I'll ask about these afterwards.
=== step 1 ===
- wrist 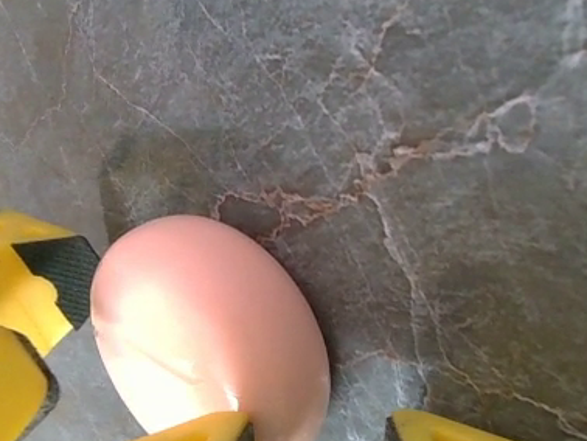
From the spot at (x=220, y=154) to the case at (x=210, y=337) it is 0.032 metres.
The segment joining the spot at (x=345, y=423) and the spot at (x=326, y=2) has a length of 0.071 metres.
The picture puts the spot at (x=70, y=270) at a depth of 0.134 metres.
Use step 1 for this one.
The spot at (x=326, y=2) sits 0.078 metres from the camera.
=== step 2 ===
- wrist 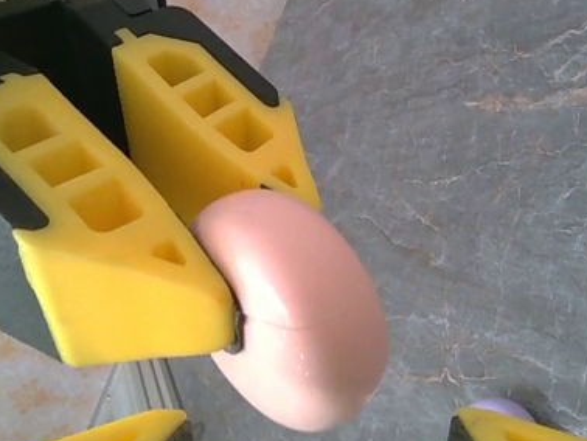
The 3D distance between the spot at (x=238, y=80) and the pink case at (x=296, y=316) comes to 0.063 metres.
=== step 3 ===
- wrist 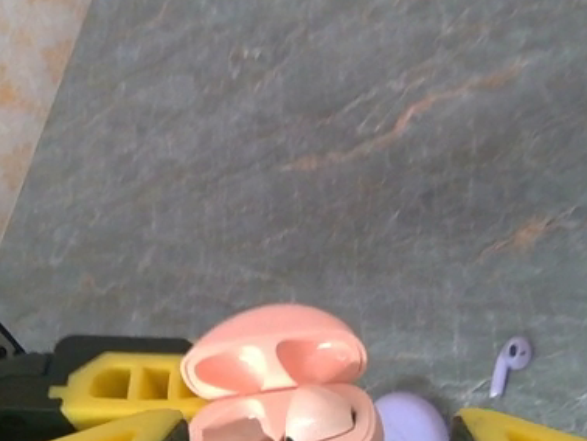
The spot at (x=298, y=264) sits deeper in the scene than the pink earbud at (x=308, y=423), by 0.261 metres.
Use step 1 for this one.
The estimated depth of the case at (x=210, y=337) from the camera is 0.095 metres.
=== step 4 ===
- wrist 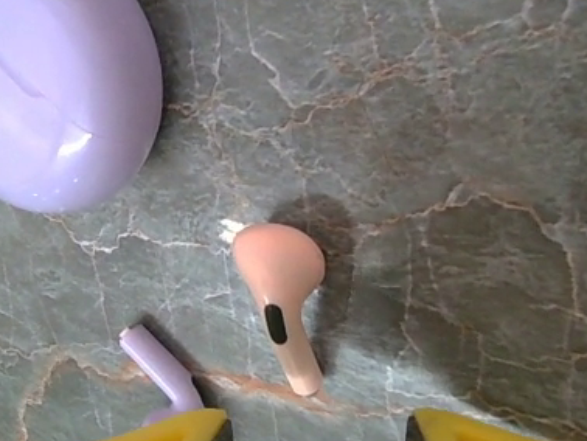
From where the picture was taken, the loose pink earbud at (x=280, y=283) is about 0.099 metres away.
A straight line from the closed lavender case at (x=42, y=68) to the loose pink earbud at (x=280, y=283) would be 0.052 metres long.
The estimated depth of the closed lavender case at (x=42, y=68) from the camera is 0.099 metres.
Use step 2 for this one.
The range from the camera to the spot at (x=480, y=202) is 0.351 metres.
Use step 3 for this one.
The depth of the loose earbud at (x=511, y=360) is 0.293 metres.
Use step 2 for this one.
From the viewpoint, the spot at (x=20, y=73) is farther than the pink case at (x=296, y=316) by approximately 0.022 metres.
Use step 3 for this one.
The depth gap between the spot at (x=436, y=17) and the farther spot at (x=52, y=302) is 0.163 metres.
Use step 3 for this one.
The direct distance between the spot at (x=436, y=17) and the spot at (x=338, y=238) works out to 0.161 metres.
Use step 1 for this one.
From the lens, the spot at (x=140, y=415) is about 0.116 metres away.
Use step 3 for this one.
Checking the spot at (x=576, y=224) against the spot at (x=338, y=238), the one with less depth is the spot at (x=576, y=224).
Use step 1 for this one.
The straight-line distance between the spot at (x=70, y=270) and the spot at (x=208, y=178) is 0.044 metres.
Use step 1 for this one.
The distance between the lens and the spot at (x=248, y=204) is 0.105 metres.
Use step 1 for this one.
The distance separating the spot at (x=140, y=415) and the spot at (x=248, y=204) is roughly 0.046 metres.
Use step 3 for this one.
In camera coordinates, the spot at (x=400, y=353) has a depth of 0.342 metres.
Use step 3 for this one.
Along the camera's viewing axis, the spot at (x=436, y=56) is 0.388 metres out.
